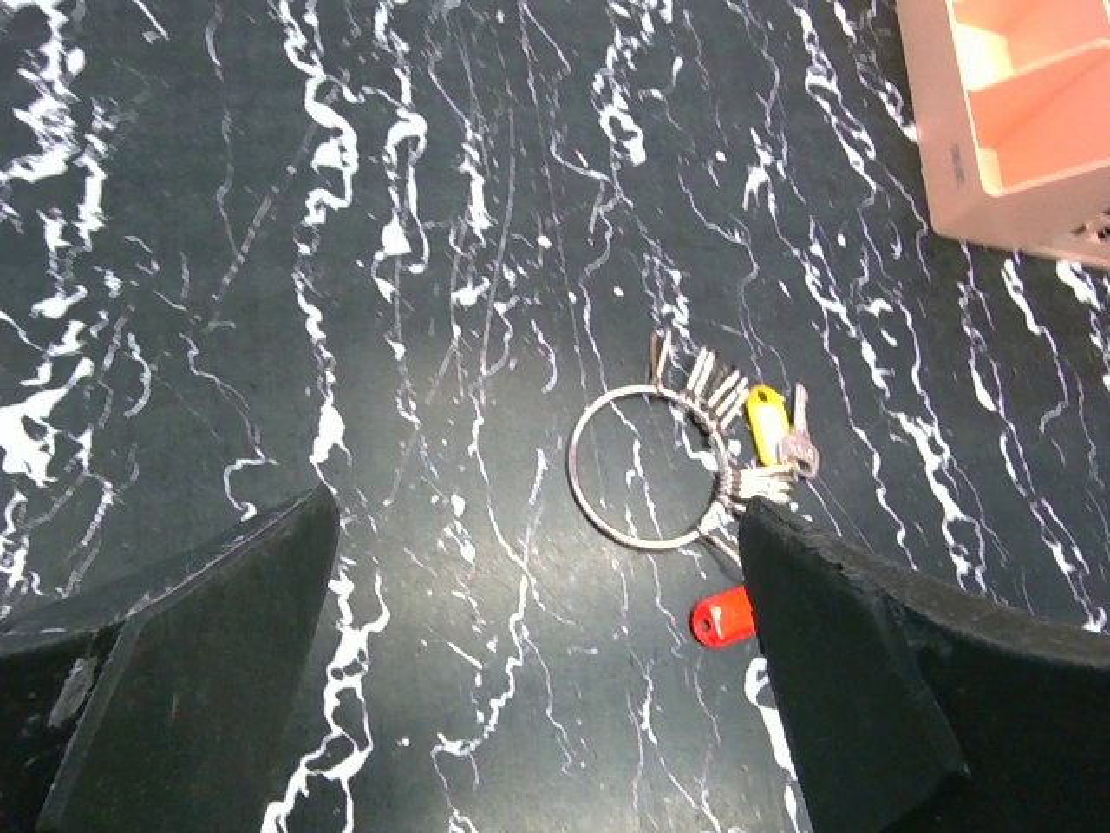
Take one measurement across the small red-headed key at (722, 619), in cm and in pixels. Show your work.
True size ≈ 2.3 cm
Opposite edges: (713, 595), (731, 643)
Size in the image = √((731 − 713)² + (643 − 595)²) = 51 px
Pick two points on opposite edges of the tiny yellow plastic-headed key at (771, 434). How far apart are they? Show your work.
True size ≈ 4.2 cm
Opposite edges: (761, 386), (778, 463)
Size in the image = √((778 − 761)² + (463 − 386)²) = 79 px
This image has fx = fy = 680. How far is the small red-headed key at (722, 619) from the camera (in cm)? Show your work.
Distance = focal length × true size ÷ size in the image = 680 × 2.3 ÷ 51 = 30.7 cm
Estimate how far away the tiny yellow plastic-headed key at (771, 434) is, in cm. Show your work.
Distance = focal length × true size ÷ size in the image = 680 × 4.2 ÷ 79 = 36.2 cm
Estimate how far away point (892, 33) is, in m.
0.49
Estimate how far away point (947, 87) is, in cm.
43.8
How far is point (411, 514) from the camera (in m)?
0.31
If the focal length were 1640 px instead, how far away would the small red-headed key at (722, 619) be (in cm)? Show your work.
Distance = focal length × true size ÷ size in the image = 1640 × 2.3 ÷ 51 = 74.0 cm
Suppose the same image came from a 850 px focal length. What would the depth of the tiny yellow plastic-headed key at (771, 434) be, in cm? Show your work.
Distance = focal length × true size ÷ size in the image = 850 × 4.2 ÷ 79 = 45.2 cm
